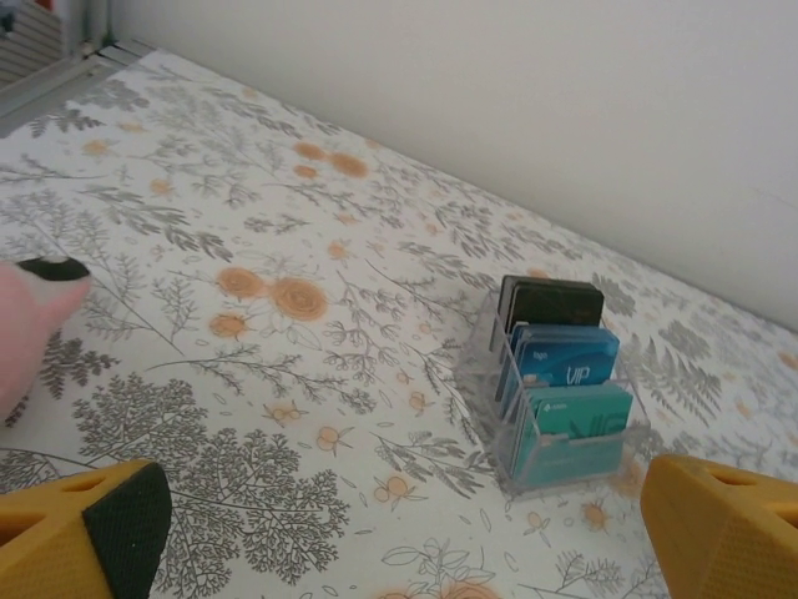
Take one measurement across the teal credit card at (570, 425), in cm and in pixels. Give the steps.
True size ≈ 6.0 cm
Opposite edges: (568, 389), (575, 480)
Size in the image = √((575 − 568)² + (480 − 389)²) = 91 px
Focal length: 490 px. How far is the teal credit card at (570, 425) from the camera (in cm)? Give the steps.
Distance = focal length × true size / size in the image = 490 × 6.0 / 91 = 32.3 cm
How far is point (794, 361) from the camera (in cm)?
59.7
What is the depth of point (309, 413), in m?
0.28
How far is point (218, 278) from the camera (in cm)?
32.7
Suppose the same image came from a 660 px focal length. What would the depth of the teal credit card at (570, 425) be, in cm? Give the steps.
Distance = focal length × true size / size in the image = 660 × 6.0 / 91 = 43.5 cm
